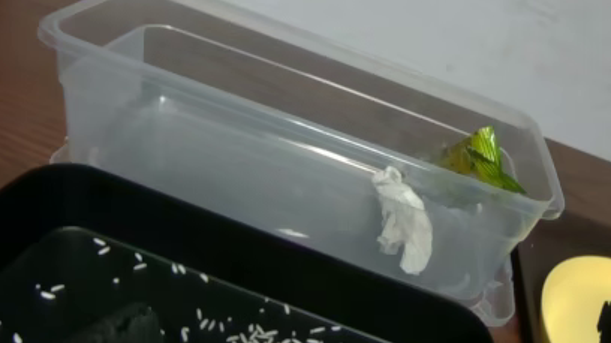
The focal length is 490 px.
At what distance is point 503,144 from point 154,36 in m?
0.280

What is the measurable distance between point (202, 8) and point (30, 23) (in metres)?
0.213

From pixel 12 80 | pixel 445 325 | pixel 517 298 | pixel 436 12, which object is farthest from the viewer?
pixel 436 12

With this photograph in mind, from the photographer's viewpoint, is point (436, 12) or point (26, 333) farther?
point (436, 12)

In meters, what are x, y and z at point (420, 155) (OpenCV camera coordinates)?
(0.095, -0.014, 0.393)

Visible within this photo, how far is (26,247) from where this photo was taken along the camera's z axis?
28.4 centimetres

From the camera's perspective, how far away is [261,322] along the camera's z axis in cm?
28.0

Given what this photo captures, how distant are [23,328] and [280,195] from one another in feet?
0.459

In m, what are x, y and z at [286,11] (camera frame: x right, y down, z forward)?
(-0.021, -0.191, 0.583)

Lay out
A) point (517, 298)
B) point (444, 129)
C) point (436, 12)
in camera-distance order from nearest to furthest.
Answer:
point (517, 298)
point (444, 129)
point (436, 12)

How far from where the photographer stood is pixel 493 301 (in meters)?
0.325

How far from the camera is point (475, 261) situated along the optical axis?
29.9cm

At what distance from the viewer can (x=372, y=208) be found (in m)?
0.289

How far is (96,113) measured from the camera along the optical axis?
0.302 m

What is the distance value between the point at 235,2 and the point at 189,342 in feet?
1.448

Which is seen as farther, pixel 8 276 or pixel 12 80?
pixel 12 80

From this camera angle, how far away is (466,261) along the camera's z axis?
0.300 m

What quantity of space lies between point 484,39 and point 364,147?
35.2 cm

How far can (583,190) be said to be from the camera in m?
0.491

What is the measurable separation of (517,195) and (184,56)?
275 mm

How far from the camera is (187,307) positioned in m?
0.279

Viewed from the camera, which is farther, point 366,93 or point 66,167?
point 366,93

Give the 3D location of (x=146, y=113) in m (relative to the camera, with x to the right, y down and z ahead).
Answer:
(-0.088, -0.033, 0.290)
